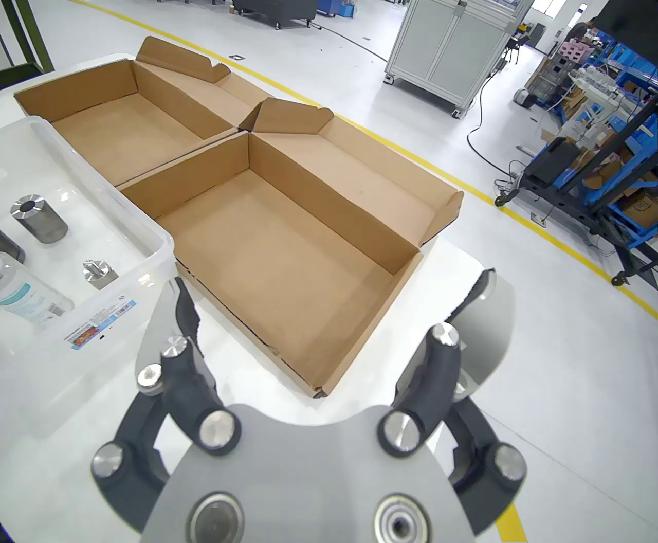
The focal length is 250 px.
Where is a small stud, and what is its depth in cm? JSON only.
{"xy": [101, 273], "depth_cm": 25.1}
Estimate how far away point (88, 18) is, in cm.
216.3
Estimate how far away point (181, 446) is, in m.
0.22
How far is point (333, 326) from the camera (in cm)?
31.0
